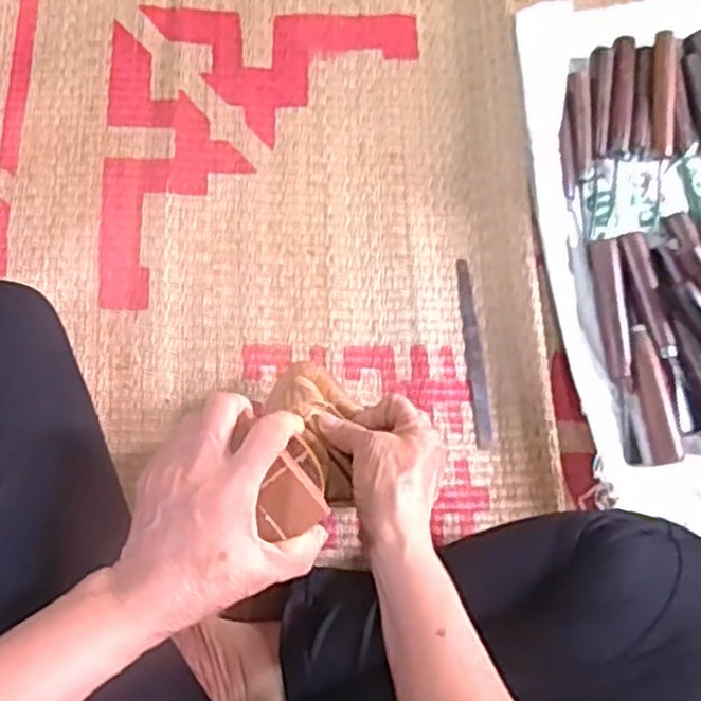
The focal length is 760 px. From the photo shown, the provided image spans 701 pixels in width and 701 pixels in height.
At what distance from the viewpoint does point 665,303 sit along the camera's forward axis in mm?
693

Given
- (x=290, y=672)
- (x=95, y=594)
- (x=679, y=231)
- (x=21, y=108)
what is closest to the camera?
(x=95, y=594)

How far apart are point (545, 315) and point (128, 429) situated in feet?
1.19

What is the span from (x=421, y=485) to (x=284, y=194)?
0.975 ft

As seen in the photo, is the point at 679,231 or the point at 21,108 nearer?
the point at 21,108

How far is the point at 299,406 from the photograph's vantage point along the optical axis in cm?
56.3

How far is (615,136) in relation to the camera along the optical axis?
0.72 metres

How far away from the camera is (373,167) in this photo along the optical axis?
0.69 metres

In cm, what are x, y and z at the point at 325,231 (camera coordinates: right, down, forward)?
(-2.7, -10.7, 67.1)

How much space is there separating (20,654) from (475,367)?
0.42 m

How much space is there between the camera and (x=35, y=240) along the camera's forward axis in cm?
61.8

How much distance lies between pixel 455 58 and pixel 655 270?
0.851ft

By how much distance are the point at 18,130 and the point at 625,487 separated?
59.9cm

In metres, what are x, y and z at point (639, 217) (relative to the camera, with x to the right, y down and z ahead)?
(0.246, -0.121, 0.720)

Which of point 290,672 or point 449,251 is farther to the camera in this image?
point 449,251

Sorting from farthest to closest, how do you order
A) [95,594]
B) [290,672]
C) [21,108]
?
[21,108], [290,672], [95,594]

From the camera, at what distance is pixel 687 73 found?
0.74 m

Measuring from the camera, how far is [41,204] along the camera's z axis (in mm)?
625

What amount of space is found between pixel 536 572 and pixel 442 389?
171 millimetres

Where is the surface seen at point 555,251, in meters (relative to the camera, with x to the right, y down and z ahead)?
(0.168, -0.088, 0.688)

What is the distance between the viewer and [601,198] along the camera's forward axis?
2.342 ft

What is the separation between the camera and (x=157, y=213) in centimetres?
64.3
